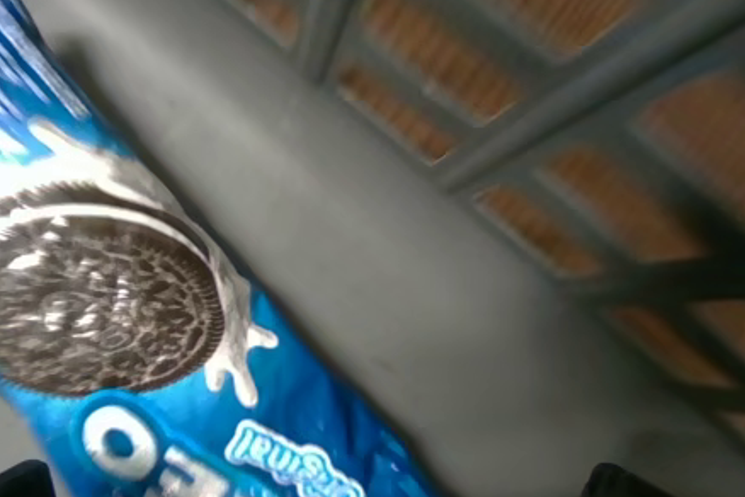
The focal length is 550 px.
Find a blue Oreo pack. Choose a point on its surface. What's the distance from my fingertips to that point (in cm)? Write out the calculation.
Where the fingertips would meet: at (308, 494), depth ≈ 9.5 cm
Blue Oreo pack: at (228, 458), depth ≈ 10.2 cm
Ahead = object depth − fingertip depth = 10.2 − 9.5 = 0.7 cm
Right of the fingertips ≈ -1.5 cm
Down from the fingertips ≈ -0.4 cm
Distance = √(ahead² + right² + down²) = √(0.7² + (-1.5)² + (-0.4)²) = 1.7 cm
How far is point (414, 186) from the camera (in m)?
0.123
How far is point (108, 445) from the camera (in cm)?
9.9
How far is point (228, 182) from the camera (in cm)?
12.3
